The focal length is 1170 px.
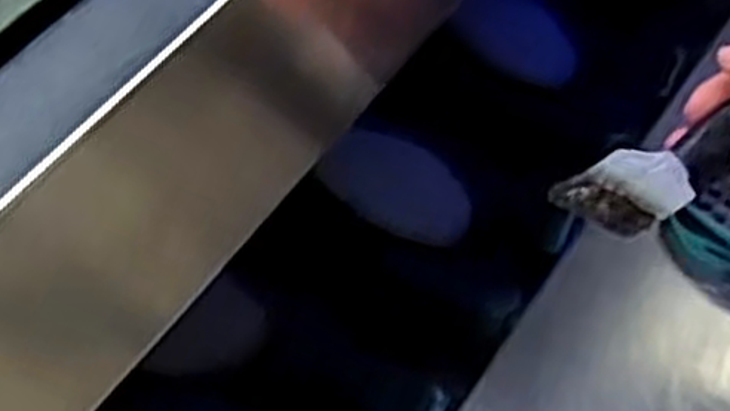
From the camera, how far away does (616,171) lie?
496mm

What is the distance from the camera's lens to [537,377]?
2.458 feet

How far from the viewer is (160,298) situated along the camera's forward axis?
2.537 ft

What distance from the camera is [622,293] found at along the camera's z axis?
78.7 centimetres

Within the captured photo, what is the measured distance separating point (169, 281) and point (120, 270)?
33 mm

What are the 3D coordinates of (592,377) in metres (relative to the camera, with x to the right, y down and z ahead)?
(0.146, 0.110, 0.749)

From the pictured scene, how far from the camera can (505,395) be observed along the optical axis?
0.74 meters

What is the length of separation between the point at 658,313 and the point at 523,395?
0.12 metres

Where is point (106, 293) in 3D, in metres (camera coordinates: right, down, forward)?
(-0.168, 0.057, 0.760)

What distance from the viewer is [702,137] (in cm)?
49.1

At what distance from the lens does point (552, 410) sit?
2.397 feet

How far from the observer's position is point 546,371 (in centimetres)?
75.1

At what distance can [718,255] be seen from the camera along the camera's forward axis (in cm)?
78.1

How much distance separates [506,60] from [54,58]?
685mm

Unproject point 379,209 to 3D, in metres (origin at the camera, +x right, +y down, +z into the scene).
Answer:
(0.011, 0.003, 0.881)

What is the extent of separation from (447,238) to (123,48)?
0.58 m
